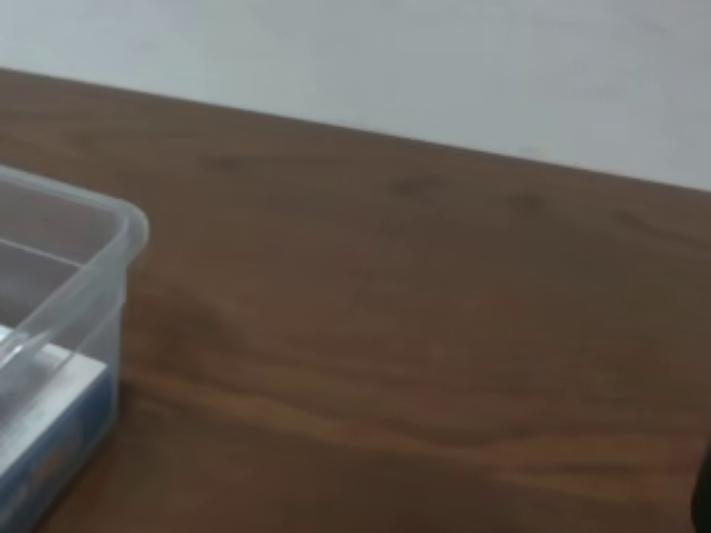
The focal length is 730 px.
How far into the scene is pixel (285, 376), counting from the camera?
Answer: About 35.8 cm from the camera.
Between pixel (269, 427) and pixel (578, 274), which is at greater depth?
Answer: Pixel (578, 274) lies farther out.
Can you tell how far pixel (689, 208) is from the camera?
Answer: The camera is 58.2 cm from pixel (689, 208).
Say the depth of pixel (147, 143).
Answer: Maybe 54.3 cm.
Please estimate how far pixel (147, 143) lies from pixel (285, 376).
Answer: I get 26.5 cm.
Along the viewing direction, how far away is pixel (145, 89)?
Answer: Depth: 61.8 cm.
